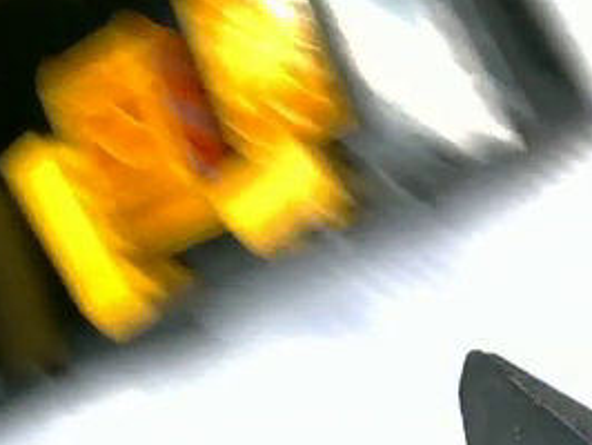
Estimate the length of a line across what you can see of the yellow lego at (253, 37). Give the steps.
Physical size ≈ 3.7 cm
Edges: (200, 59), (313, 13)
Size in pixels = √((313 − 200)² + (59 − 13)²) = 122 px
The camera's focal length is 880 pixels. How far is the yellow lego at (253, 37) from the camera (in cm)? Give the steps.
Depth = focal length × physical size ÷ size in pixels = 880 × 3.7 ÷ 122 = 26.7 cm
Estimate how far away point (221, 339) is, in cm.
29.6
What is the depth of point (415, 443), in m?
0.270
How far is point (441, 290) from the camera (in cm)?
26.2
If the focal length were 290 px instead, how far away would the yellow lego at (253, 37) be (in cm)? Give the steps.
Depth = focal length × physical size ÷ size in pixels = 290 × 3.7 ÷ 122 = 8.8 cm
